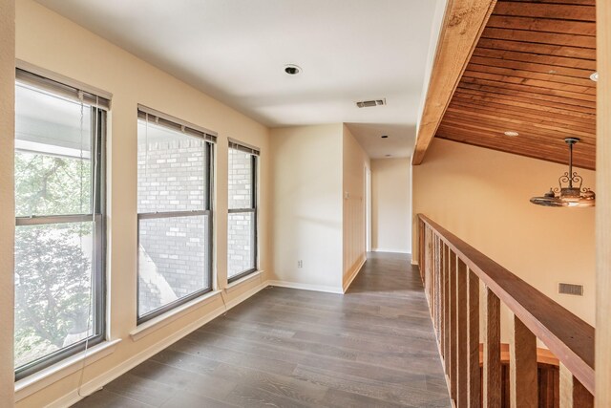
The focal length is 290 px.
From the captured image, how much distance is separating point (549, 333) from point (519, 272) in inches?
209

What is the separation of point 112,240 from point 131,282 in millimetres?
382

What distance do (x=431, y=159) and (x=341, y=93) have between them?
3.20 metres

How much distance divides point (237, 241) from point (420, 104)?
2.66 m

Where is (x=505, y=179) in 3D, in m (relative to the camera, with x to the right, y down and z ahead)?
(3.48, -0.43, 4.96)

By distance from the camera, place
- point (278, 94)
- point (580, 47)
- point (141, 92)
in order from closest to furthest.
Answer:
point (580, 47)
point (141, 92)
point (278, 94)

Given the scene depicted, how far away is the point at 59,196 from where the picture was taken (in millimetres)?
1807

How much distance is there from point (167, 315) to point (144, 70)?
208cm

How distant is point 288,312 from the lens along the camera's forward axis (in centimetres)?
323

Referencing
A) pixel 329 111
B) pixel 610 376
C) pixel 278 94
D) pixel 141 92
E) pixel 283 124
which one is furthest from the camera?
pixel 283 124

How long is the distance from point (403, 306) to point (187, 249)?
2552 millimetres

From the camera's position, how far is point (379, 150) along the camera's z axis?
612 cm

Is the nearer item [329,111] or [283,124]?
[329,111]

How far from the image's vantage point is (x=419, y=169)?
17.9 feet

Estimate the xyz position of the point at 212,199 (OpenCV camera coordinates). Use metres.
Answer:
(-1.02, -0.05, 3.14)

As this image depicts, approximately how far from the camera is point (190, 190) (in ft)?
9.55

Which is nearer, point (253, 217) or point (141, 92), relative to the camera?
point (141, 92)

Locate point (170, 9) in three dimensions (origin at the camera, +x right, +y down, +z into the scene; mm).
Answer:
(-792, -1142, 1673)

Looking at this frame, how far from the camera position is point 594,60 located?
1.85 metres

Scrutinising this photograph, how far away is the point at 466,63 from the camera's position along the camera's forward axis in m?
1.54

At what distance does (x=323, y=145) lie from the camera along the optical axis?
4055mm

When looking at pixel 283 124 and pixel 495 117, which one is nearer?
pixel 495 117

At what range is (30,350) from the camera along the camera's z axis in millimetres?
1666
